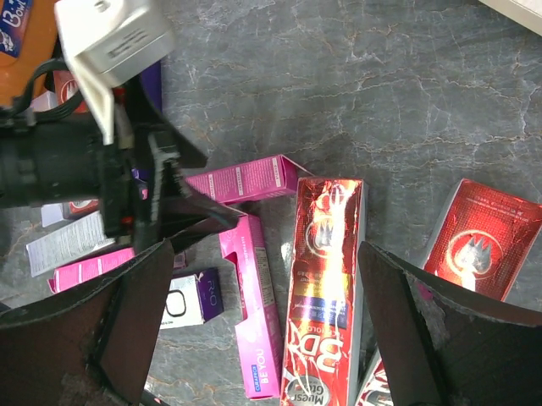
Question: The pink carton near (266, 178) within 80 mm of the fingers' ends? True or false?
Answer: false

